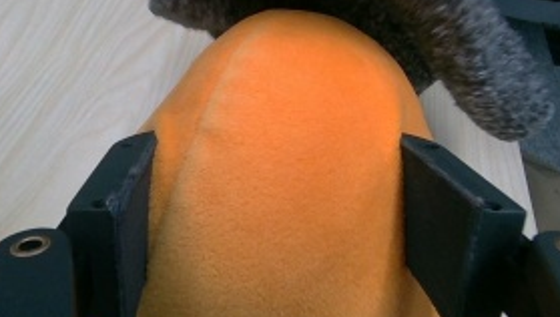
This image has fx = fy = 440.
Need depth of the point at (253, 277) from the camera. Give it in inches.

about 3.2 in

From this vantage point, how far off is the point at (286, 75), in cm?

about 9.7 cm

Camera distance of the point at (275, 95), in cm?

about 9.4 cm

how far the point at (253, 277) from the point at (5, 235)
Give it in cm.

about 18.8 cm

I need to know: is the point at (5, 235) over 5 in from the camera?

yes

